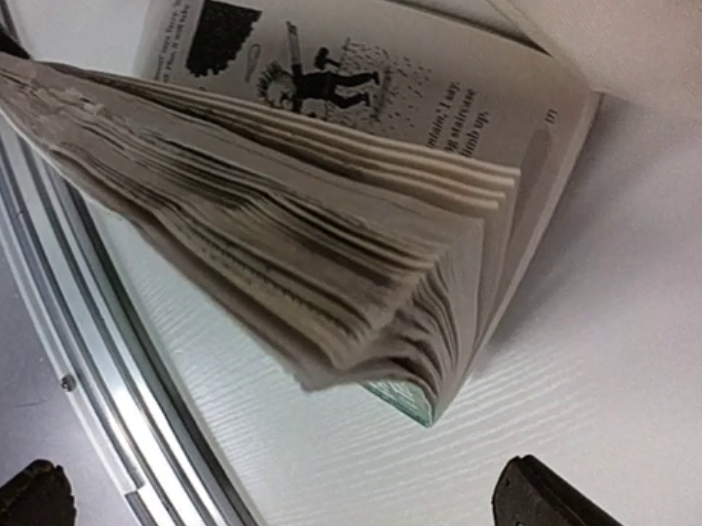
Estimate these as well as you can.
Prompt: How far does the point at [525, 3] lie from the point of view of this shot?
Response: 13.3 centimetres, roughly.

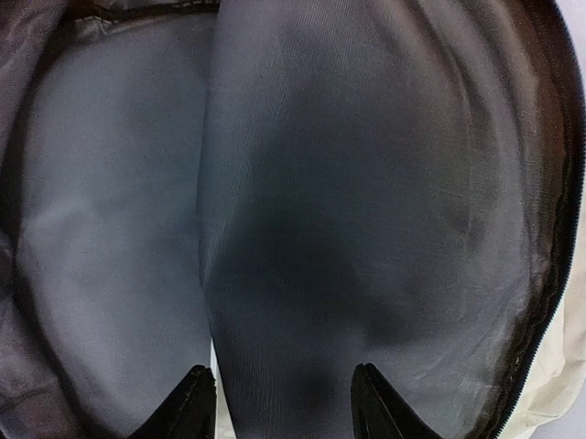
Prompt: How far does the point at [223, 101] lie from the point of view of this shot?
Response: 11.8 centimetres, roughly.

